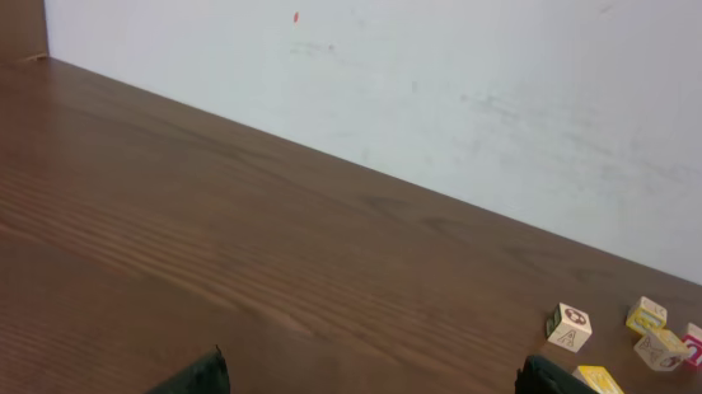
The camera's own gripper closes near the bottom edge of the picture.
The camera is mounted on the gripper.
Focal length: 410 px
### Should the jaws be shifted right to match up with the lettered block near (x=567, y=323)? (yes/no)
yes

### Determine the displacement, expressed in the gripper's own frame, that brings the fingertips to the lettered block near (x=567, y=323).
right by 181 mm, down by 176 mm, forward by 237 mm

